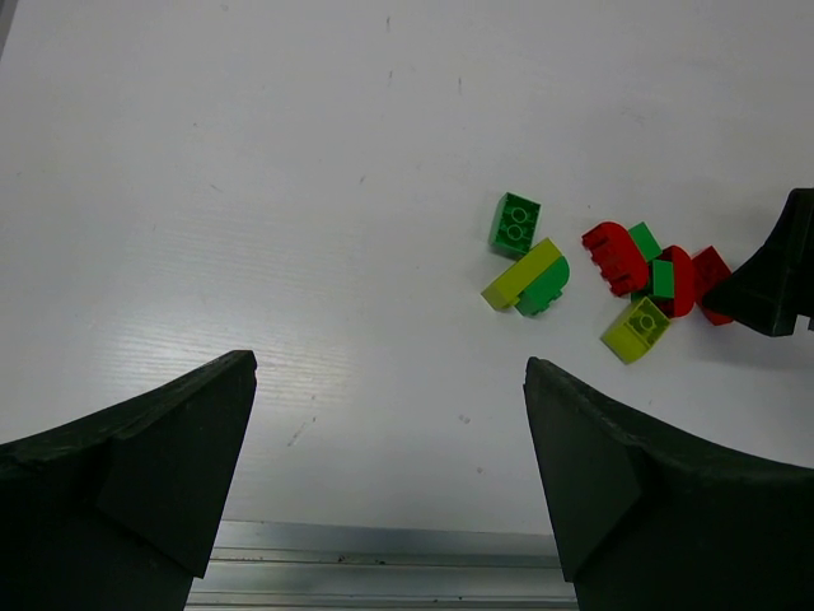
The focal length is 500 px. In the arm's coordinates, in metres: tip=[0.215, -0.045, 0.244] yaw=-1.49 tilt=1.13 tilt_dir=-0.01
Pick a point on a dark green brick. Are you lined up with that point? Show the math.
Dark green brick: pixel (514, 227)
Going straight down, the gripper lands at: (339, 406)
Gap right in the image ≈ 0.135 m
Gap up in the image ≈ 0.146 m
Image right, in the arm's axes = (cos(yaw), sin(yaw)) = (cos(-1.49), sin(-1.49)) = (0.081, -0.997)
Image up, in the arm's axes = (-sin(yaw), cos(yaw)) = (0.997, 0.081)
Move = gap right × image right + gap up × image up = 0.135 × (0.081, -0.997) + 0.146 × (0.997, 0.081) = (0.156, -0.123) m
Target = tip + move = (0.215, -0.045) + (0.156, -0.123) = (0.371, -0.168) m
Length of the move = √(0.156² + (-0.123)²) = 0.199 m
Lined up (within 0.02 m)? 0.199 ≥ 0.02, so no
